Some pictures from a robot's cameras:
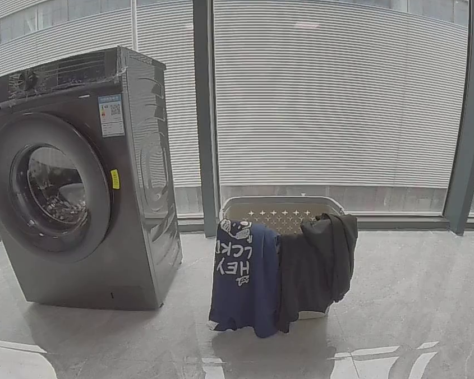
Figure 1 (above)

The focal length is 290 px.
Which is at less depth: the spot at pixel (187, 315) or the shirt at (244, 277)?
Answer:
the shirt at (244, 277)
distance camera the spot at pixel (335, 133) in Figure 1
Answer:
1.55 m
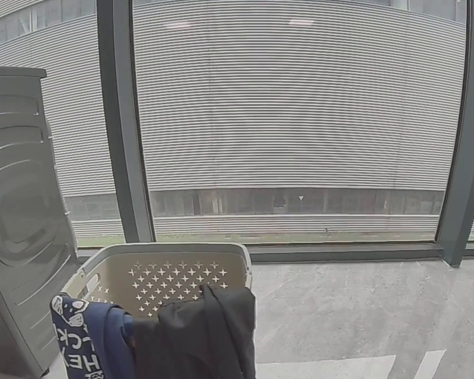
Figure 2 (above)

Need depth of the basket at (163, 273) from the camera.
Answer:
0.72 m
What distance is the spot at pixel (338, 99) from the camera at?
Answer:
1.17 m
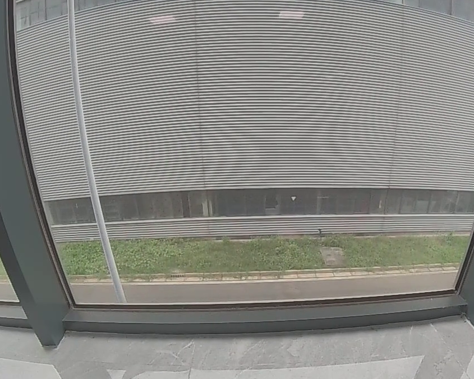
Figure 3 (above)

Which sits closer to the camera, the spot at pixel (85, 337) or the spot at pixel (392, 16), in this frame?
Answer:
the spot at pixel (392, 16)
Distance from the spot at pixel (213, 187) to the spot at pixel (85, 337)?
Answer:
0.66 m
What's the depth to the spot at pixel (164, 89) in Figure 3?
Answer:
0.74 m
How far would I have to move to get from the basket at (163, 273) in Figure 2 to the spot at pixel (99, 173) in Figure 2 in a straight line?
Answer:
0.76 m
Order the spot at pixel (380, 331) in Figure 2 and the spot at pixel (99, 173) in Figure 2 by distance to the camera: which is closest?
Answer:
the spot at pixel (380, 331) in Figure 2
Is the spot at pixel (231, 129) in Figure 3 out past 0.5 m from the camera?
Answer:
yep
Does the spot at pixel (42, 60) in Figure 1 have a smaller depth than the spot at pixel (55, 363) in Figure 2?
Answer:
nope
